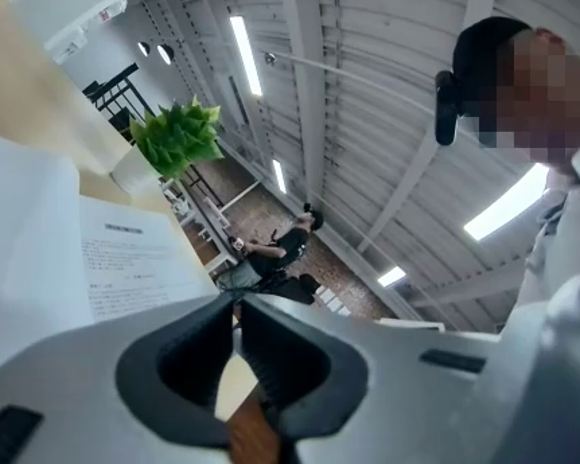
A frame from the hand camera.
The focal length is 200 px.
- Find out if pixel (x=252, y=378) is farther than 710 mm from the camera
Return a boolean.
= False
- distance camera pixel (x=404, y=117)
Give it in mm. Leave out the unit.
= 1948
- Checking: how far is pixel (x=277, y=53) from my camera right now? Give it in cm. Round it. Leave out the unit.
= 182
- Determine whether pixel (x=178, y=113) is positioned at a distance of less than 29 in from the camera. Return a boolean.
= True
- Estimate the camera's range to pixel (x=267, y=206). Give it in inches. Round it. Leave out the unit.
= 187
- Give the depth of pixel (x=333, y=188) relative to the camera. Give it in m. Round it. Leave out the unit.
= 4.15
